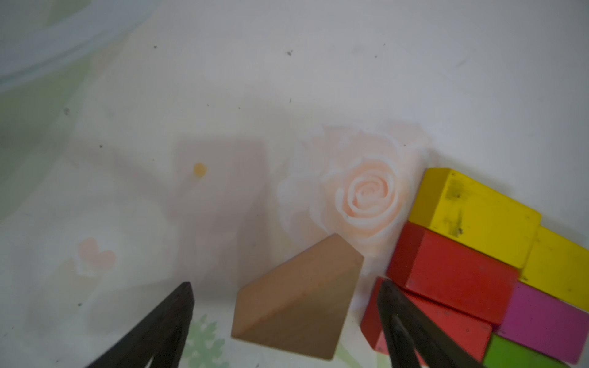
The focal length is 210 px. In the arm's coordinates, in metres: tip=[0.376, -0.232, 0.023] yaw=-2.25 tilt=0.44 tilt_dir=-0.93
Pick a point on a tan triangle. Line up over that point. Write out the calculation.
Tan triangle: pixel (291, 307)
Where the gripper would land: (288, 294)
Error right in the picture ~ 0.000 m
Error up in the picture ~ 0.004 m
Picture right, in the arm's axes = (cos(yaw), sin(yaw)) = (cos(-2.25), sin(-2.25)) = (-0.628, -0.778)
Picture up, in the arm's axes = (-sin(yaw), cos(yaw)) = (0.778, -0.628)
Move = error right * picture right + error up * picture up = 0.000 * (-0.628, -0.778) + 0.004 * (0.778, -0.628) = (0.003, -0.003) m
New position = tip + move = (0.376, -0.232) + (0.003, -0.003) = (0.379, -0.235) m
Distance to move = sqrt(0.003**2 + (-0.003)**2) = 0.004 m
Already lined up (within 0.02 m)? 0.004 < 0.02, so yes
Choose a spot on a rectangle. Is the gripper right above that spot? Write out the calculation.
Rectangle: pixel (459, 207)
Where the gripper would land: (288, 294)
Error right in the picture ~ 0.086 m
Error up in the picture ~ 0.036 m
Picture right, in the arm's axes = (cos(yaw), sin(yaw)) = (cos(-2.25), sin(-2.25)) = (-0.628, -0.778)
Picture up, in the arm's axes = (-sin(yaw), cos(yaw)) = (0.778, -0.628)
Move = error right * picture right + error up * picture up = 0.086 * (-0.628, -0.778) + 0.036 * (0.778, -0.628) = (-0.026, -0.090) m
New position = tip + move = (0.376, -0.232) + (-0.026, -0.090) = (0.350, -0.322) m
Distance to move = sqrt((-0.026)**2 + (-0.090)**2) = 0.094 m
Lined up (within 0.02 m)? 0.094 >= 0.02, so no
